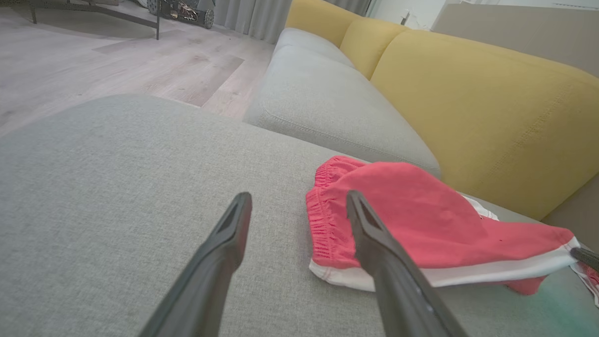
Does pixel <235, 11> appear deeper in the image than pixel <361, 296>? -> Yes
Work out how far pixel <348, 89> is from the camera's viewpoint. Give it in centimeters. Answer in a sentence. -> I'd say 88.8 centimetres.
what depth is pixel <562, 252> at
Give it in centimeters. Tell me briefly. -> Somewhere near 24.9 centimetres.
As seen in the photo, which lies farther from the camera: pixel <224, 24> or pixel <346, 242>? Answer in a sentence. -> The farther one is pixel <224, 24>.
